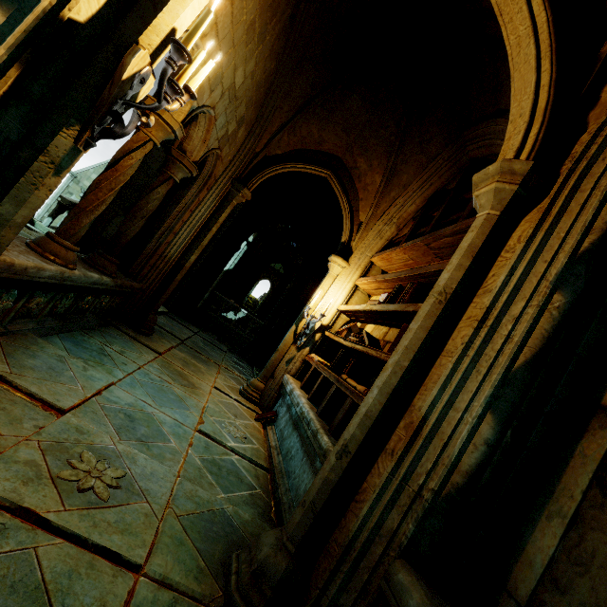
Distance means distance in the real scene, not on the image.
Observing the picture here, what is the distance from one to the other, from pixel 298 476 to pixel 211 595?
1592mm

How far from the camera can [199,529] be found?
207 cm

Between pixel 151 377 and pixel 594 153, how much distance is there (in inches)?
187

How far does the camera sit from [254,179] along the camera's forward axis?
5754 millimetres

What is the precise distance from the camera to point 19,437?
1934mm

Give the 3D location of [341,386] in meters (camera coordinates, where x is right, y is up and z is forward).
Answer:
(0.44, -0.96, 3.52)

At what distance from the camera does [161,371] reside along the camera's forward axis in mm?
4391

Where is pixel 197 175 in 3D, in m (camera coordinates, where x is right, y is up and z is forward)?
(-1.71, 2.07, 4.92)

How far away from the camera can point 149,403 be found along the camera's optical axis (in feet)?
10.8

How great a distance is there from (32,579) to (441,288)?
254cm

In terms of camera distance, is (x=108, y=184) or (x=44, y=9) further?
(x=108, y=184)

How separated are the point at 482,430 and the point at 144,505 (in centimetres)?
210

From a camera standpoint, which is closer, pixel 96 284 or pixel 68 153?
pixel 68 153

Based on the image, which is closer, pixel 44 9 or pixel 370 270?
pixel 44 9

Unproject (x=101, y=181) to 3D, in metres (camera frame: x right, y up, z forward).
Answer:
(-1.98, 1.20, 2.98)

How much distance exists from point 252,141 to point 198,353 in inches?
177

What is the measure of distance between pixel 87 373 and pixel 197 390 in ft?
5.82

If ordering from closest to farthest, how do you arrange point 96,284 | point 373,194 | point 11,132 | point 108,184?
point 11,132 < point 108,184 < point 96,284 < point 373,194

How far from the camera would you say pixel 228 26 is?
2912mm

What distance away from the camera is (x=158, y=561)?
5.52 feet

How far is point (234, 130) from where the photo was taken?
4672 millimetres

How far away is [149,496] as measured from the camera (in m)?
2.05

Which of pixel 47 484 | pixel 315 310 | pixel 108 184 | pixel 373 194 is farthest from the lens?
pixel 373 194
